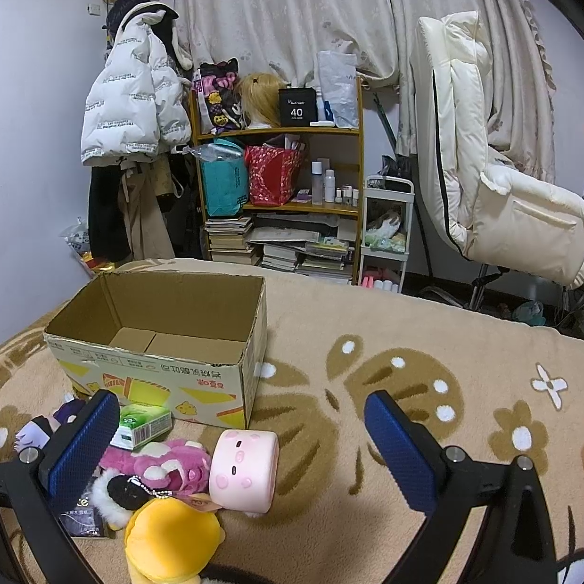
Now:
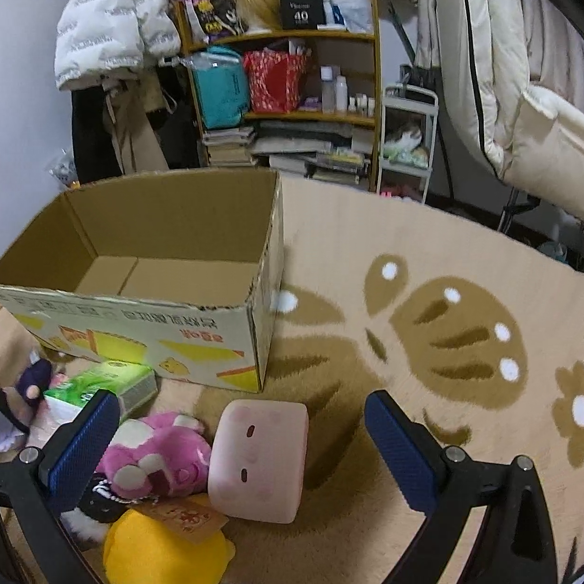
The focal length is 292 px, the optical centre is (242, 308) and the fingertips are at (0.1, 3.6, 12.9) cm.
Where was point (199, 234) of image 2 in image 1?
[204, 318]
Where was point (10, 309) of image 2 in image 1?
[60, 357]
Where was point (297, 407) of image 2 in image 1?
[271, 433]
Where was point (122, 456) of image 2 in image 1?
[149, 461]
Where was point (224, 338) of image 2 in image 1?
[224, 385]
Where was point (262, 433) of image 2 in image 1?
[247, 445]
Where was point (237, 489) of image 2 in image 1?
[229, 479]
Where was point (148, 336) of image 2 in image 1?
[173, 384]
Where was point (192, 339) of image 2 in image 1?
[203, 386]
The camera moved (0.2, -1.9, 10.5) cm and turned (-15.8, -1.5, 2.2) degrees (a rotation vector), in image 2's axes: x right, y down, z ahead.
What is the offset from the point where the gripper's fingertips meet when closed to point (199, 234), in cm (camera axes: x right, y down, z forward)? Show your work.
Same point in image 1: (204, 318)
Lens distortion: too large to triangulate
Estimated depth ≈ 28.6 cm
Right of the camera ≈ -4.3 cm
Down from the camera ≈ -7.5 cm
Offset = (right, down, depth) − fingertips = (-4.3, -7.5, 28.6) − (0.1, 3.6, 12.9) = (-4.4, -11.1, 15.7) cm
Is that point where the fingertips would close? no
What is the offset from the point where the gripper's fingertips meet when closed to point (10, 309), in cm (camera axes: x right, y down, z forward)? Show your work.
Same point in image 1: (60, 357)
Lens distortion: too large to triangulate
Estimated depth ≈ 20.4 cm
Right of the camera ≈ -21.1 cm
Down from the camera ≈ 0.1 cm
Offset = (right, down, depth) − fingertips = (-21.1, 0.1, 20.4) − (0.1, 3.6, 12.9) = (-21.2, -3.5, 7.5) cm
Is that point where the fingertips would close? no
